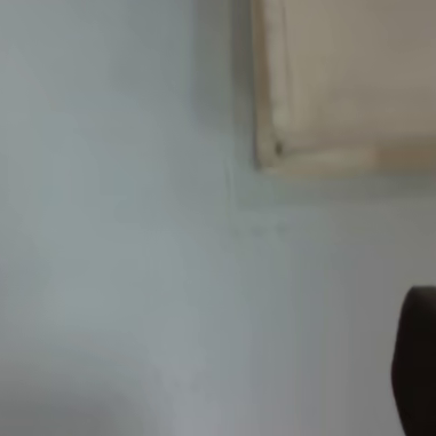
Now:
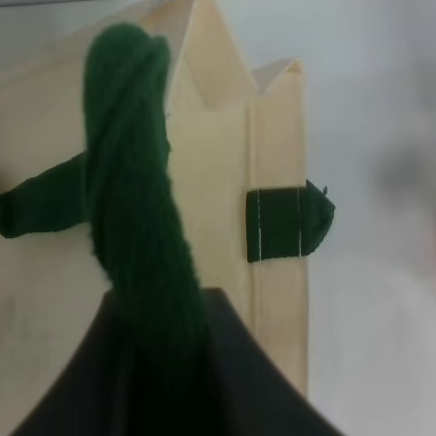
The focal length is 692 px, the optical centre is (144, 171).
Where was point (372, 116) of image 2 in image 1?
out of view
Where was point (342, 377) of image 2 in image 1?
out of view
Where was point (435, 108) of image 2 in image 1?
out of view
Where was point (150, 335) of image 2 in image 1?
moved
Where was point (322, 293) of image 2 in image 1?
out of view
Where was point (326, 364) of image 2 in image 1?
out of view
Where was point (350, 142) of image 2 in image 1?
out of view
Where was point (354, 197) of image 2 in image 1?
out of view
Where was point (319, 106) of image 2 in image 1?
out of view
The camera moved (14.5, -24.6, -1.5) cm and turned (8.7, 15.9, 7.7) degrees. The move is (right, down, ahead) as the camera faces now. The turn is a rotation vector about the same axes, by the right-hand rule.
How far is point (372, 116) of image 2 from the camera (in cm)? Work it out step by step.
Match in image 1: out of view, so can't triangulate
Estimated depth ≈ 57.6 cm
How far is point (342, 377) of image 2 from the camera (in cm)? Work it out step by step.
Match in image 1: out of view, so can't triangulate
Estimated depth ≈ 50.8 cm
